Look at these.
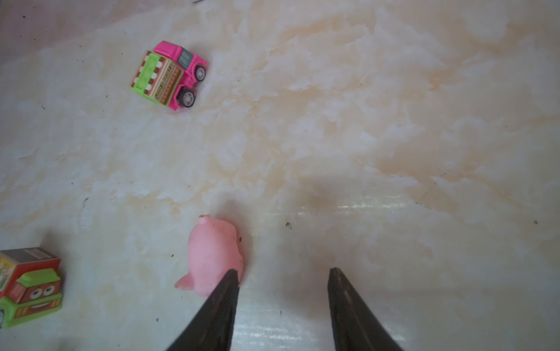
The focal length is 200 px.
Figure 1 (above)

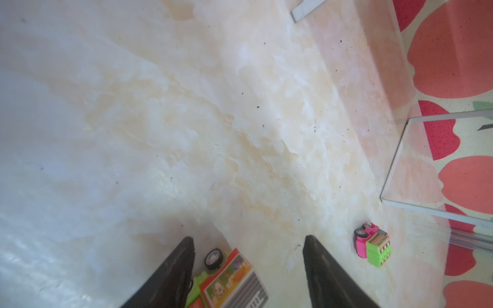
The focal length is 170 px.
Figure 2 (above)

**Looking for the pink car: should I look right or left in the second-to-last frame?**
Left

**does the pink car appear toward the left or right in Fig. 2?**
Right

